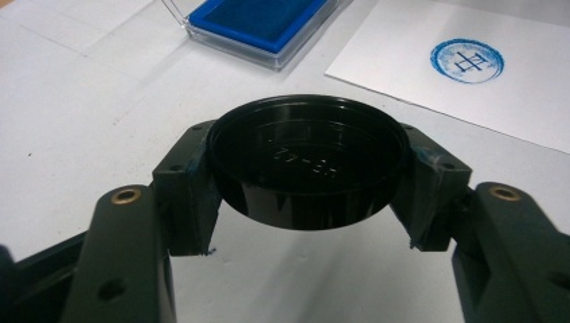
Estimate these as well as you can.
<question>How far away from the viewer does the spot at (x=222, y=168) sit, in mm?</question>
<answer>73 mm</answer>
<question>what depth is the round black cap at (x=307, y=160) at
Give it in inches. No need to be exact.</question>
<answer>4 in</answer>
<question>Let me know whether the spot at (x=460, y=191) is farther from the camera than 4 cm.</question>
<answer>yes</answer>
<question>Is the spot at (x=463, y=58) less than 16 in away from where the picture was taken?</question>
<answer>yes</answer>
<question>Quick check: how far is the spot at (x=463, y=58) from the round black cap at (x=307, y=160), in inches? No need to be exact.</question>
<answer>6 in</answer>
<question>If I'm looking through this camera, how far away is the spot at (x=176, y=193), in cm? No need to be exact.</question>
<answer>7 cm</answer>
